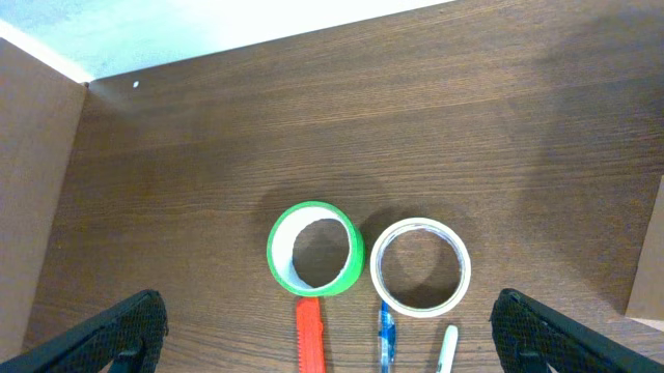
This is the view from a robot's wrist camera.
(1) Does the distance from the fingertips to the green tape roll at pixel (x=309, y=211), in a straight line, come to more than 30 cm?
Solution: Nope
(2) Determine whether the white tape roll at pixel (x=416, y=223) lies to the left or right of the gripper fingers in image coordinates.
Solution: Right
